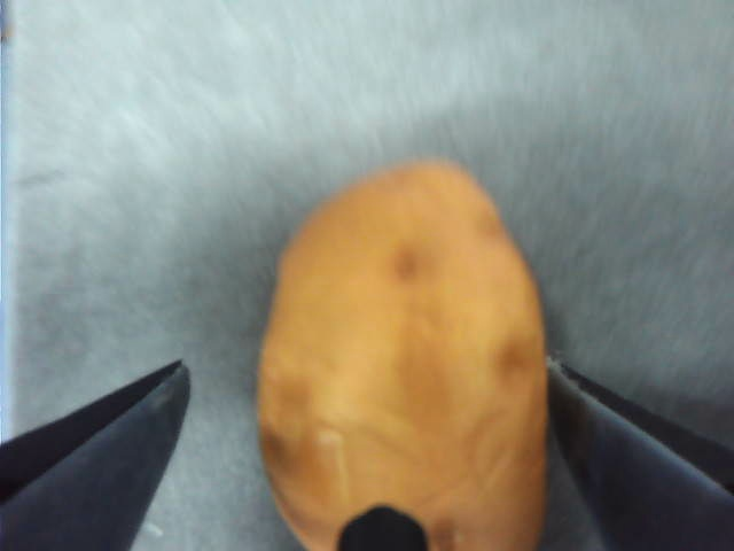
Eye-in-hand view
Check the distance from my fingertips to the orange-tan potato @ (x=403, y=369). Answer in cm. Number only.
4.5
